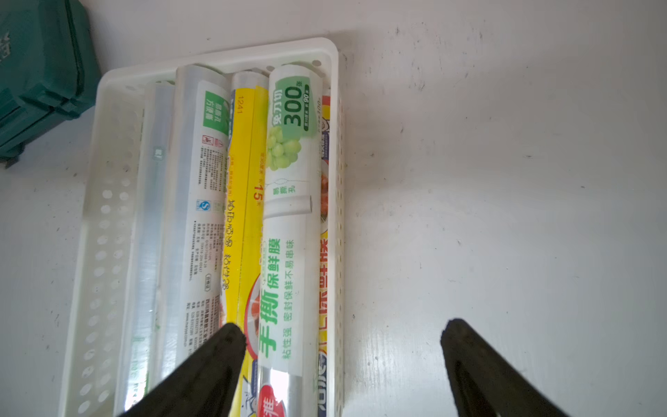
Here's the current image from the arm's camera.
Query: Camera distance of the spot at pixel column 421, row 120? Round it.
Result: The depth is 26 cm.
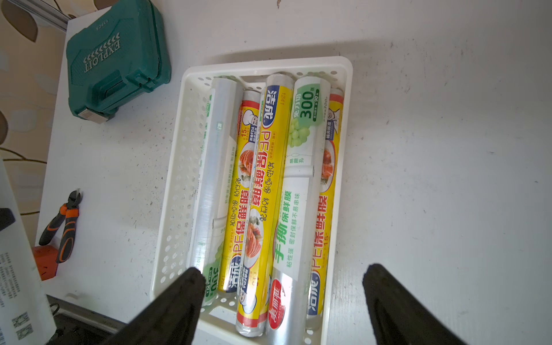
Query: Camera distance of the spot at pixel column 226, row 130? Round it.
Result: The depth is 29 cm.
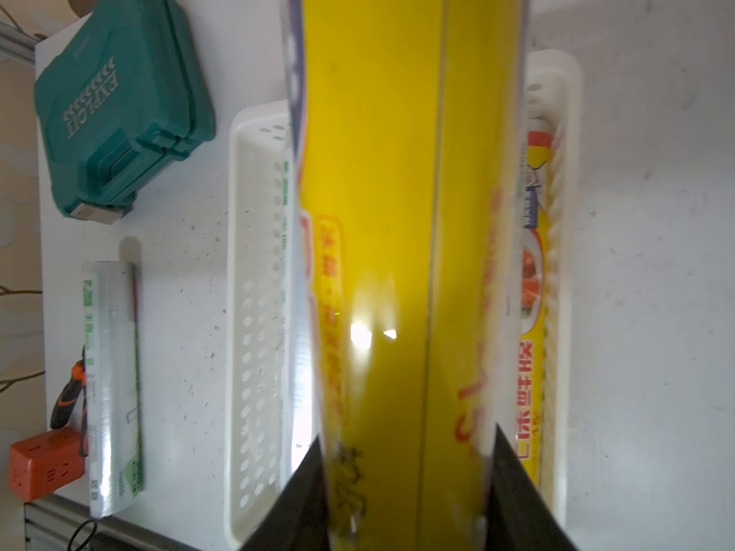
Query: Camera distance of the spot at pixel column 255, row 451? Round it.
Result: The depth is 29 cm.
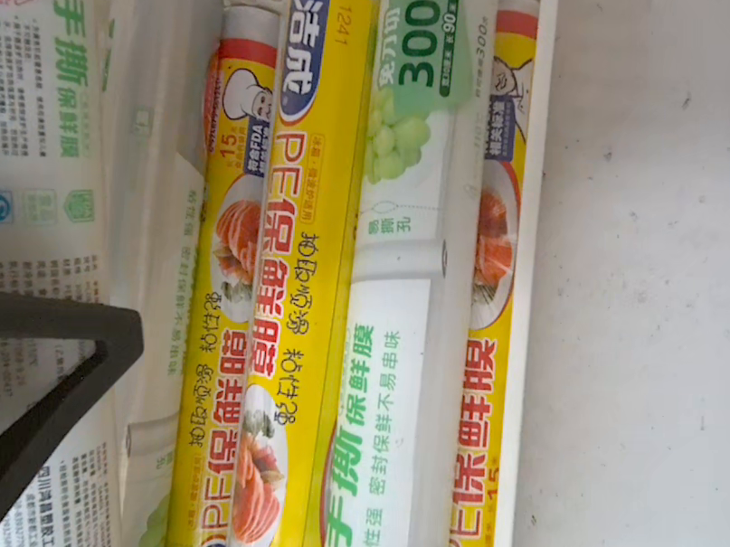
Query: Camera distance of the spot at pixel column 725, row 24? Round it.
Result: The depth is 27 cm.
